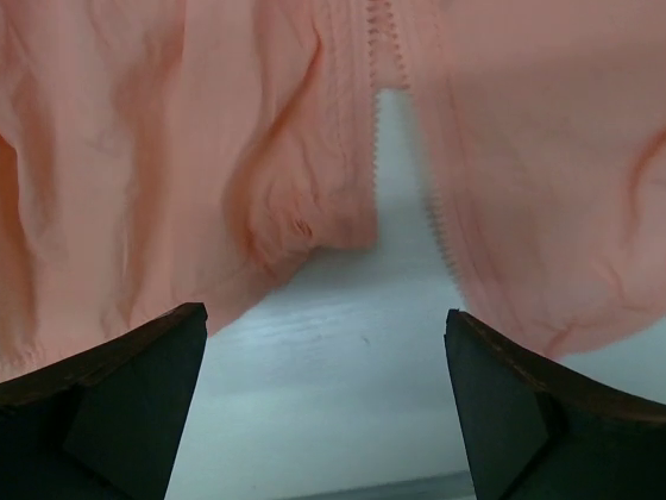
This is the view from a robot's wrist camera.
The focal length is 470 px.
Measured in 3D, the distance from point [140, 281] to point [567, 423] is 0.166 m.
The depth at point [121, 491] is 0.094 m.
For point [140, 281] versus point [567, 423], closer to the camera is point [567, 423].
The actual distance between point [20, 30] and point [620, 339] is close to 0.255 m.
Point [583, 320] sits 0.196 m from the camera.
As the crow flies, point [105, 336] to point [583, 320] is 0.203 m.
Between point [620, 339] and point [20, 30], the object deeper in the scene is point [620, 339].
